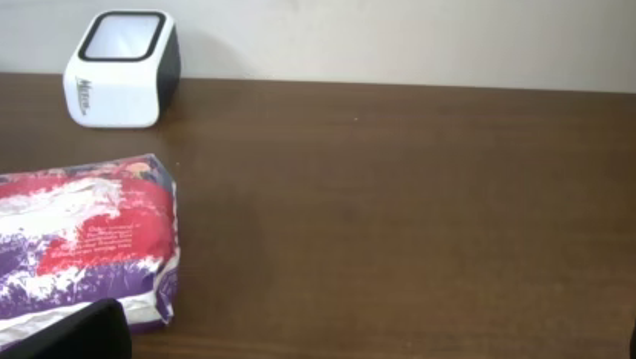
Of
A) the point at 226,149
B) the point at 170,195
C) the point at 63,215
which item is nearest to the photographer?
the point at 63,215

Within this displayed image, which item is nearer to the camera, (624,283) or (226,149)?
(624,283)

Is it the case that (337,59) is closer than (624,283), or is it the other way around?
(624,283)

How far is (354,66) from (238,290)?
14.25 inches

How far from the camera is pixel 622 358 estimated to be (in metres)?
0.279

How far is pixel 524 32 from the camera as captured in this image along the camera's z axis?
566mm

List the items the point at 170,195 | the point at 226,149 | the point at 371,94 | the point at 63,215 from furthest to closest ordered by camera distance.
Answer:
1. the point at 371,94
2. the point at 226,149
3. the point at 170,195
4. the point at 63,215

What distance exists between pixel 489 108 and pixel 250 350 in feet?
1.299

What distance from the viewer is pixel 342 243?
1.221ft

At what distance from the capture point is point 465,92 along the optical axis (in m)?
0.595

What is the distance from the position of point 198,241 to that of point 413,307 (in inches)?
6.40

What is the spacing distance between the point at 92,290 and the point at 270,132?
27.8 cm

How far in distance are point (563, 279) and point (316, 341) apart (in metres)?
0.174

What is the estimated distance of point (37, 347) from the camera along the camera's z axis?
0.262 feet

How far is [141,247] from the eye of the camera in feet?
0.932

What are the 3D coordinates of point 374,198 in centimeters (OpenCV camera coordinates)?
(4.9, 1.6, 41.6)

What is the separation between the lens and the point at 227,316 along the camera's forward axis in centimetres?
31.8

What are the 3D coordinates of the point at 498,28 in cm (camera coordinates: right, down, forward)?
(21.8, -18.1, 56.7)

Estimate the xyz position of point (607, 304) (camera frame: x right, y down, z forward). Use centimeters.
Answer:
(19.0, 8.2, 31.2)

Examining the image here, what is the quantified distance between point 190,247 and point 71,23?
0.397 metres

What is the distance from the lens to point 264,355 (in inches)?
11.56

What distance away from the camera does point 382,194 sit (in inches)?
16.61

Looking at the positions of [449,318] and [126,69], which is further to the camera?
[126,69]
